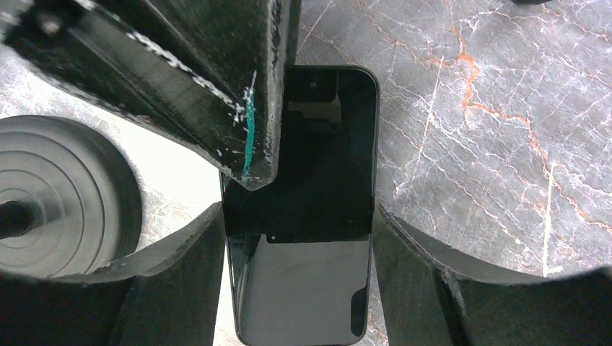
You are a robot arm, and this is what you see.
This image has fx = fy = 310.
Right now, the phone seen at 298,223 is 0.8 cm from the gripper tips.
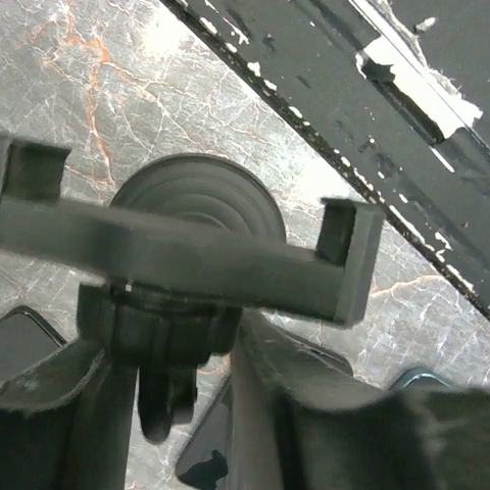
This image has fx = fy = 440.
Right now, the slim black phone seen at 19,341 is 19.7 cm from the gripper tips.
